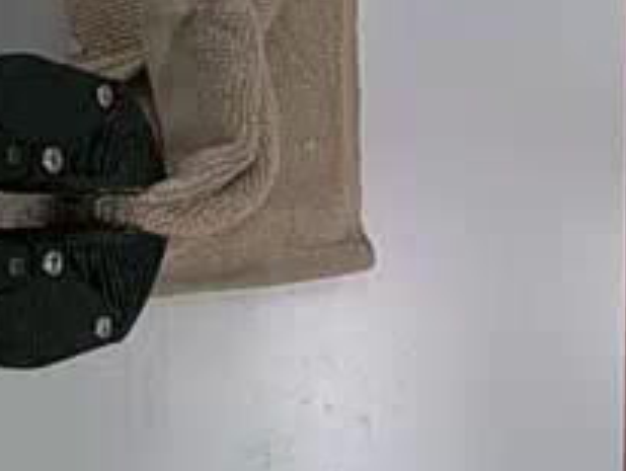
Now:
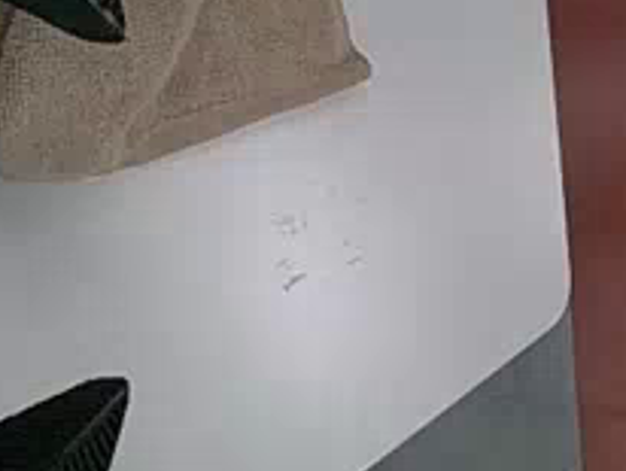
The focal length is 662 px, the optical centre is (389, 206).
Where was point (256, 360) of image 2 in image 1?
out of view
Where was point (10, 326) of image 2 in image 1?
out of view
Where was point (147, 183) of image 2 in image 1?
[86, 396]
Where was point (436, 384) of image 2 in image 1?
out of view
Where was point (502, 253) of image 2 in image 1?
out of view
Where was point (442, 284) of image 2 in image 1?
out of view
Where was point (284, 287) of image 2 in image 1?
out of view
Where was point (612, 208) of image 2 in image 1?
out of view
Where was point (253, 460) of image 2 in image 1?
out of view
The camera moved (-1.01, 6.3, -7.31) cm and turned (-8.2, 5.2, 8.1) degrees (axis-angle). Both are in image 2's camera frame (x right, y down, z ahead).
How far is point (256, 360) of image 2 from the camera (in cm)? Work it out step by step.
Same point in image 1: out of view, so can't triangulate
Depth ≈ 36.0 cm
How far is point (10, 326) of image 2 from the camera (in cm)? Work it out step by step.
Same point in image 1: out of view, so can't triangulate
Depth ≈ 27.1 cm
